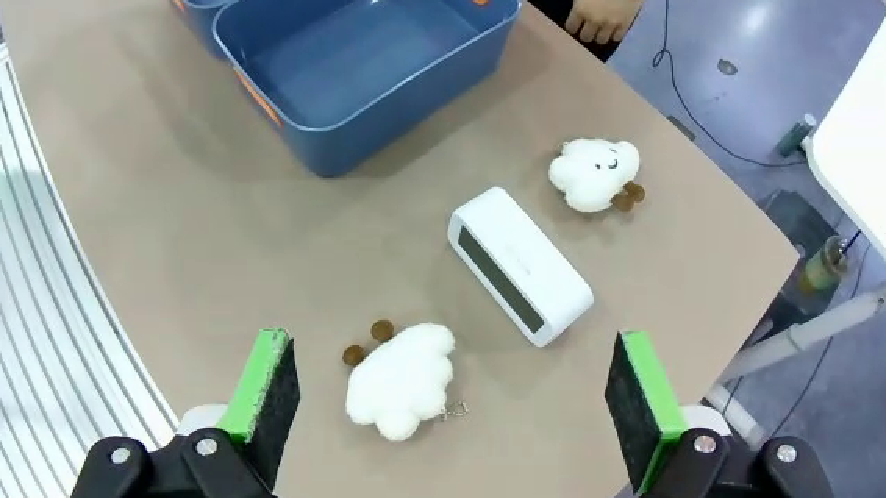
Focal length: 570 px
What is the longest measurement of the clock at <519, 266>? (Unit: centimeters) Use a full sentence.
The longest visible dimension of the clock at <519, 266> is 13.3 centimetres.
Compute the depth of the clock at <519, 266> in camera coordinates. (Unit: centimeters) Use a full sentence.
In camera coordinates, the clock at <519, 266> has a depth of 45.2 centimetres.
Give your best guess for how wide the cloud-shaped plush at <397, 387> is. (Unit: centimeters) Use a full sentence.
In reality, the cloud-shaped plush at <397, 387> is 10.1 centimetres wide.
